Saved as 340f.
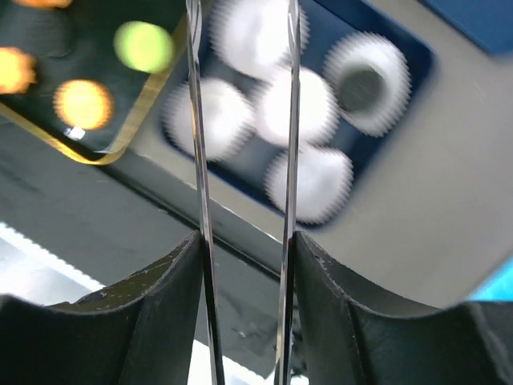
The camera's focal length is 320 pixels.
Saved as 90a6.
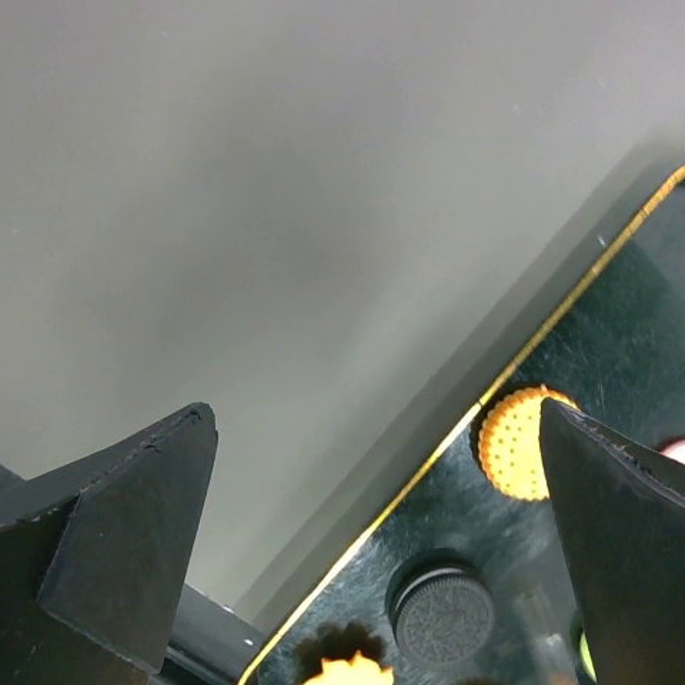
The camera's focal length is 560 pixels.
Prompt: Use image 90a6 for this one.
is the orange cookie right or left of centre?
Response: Right

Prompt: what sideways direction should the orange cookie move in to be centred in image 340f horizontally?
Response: Right

